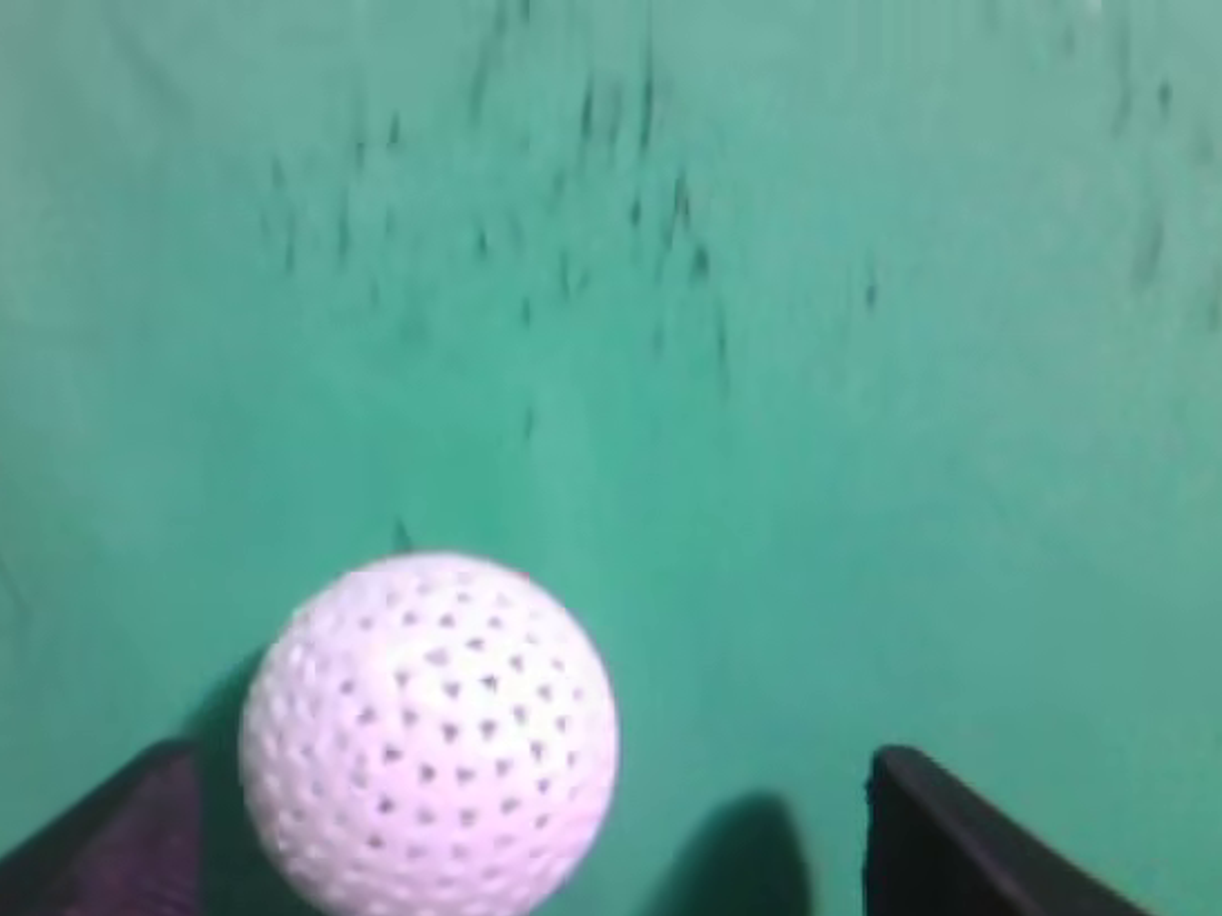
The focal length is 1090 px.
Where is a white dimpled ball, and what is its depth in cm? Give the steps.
Location: (430, 742)
Endpoints: (240, 746), (617, 746)
Apparent size = 617 − 240 = 377 px
Actual size ≈ 4.0 cm
Distance = focal length × actual size / apparent size = 1090 × 4.0 / 377 = 11.6 cm
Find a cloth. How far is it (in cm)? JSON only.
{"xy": [597, 135], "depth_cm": 13.8}
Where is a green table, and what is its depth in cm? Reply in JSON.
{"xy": [865, 447], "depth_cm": 13.8}
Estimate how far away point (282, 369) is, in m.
0.138
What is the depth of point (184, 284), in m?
0.138
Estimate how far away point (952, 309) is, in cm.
13.8
